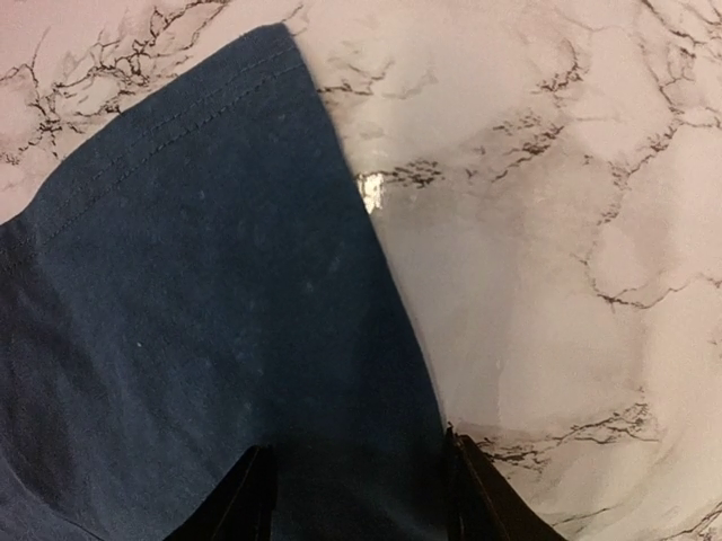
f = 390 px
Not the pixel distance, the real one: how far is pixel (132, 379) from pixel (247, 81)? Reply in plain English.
Approximately 0.09 m.
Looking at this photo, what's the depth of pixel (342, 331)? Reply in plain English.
That's 0.10 m.
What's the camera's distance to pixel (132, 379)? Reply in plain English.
It's 0.10 m away.
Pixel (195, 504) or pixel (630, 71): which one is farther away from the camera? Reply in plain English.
Pixel (195, 504) is deeper.
